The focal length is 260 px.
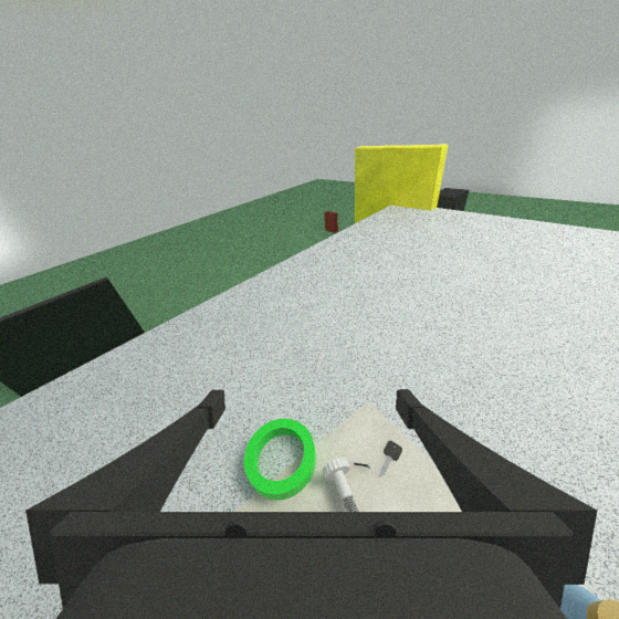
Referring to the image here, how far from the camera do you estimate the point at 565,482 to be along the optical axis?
340mm

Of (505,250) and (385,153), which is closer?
(505,250)

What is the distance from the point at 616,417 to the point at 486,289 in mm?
364

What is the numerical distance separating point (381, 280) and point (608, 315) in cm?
50.0

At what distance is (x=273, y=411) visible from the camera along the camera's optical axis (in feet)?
1.54

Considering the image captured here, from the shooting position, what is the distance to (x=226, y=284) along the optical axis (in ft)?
7.86

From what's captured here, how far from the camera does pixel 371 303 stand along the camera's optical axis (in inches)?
27.23

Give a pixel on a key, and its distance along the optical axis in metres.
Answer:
(390, 455), 0.386 metres

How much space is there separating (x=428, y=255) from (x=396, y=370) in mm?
518

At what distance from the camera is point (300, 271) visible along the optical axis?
87.6 centimetres

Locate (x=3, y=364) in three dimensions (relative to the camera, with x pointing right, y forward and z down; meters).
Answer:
(-1.732, 1.447, 0.310)

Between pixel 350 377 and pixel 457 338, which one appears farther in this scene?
pixel 457 338

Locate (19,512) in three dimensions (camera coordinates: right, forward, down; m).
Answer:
(-0.437, 0.384, 0.305)

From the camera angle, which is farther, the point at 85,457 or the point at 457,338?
the point at 457,338

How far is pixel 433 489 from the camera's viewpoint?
350mm

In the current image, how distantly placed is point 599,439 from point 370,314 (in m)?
0.43

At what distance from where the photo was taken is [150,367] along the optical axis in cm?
59.3

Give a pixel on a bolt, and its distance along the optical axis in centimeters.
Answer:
[337,474], 35.3 centimeters

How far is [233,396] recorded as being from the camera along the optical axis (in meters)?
0.51
